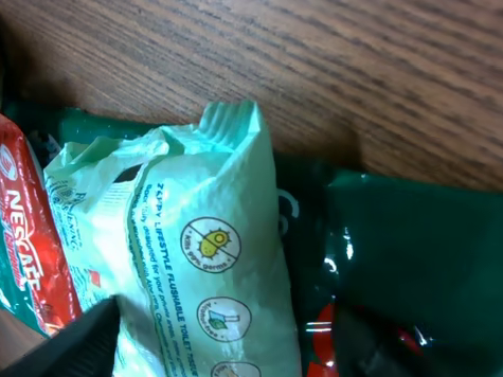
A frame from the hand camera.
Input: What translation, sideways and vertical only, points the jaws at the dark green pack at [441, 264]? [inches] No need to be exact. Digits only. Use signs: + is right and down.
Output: [2, -1]
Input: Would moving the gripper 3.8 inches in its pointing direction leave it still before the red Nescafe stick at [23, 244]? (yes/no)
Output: no
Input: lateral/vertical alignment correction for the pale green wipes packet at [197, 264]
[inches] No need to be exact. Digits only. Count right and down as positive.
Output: [0, -1]
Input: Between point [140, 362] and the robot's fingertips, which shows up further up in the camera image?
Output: the robot's fingertips
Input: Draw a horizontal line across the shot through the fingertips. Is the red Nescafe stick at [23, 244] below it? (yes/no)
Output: no
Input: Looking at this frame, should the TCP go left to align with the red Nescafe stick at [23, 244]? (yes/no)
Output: yes
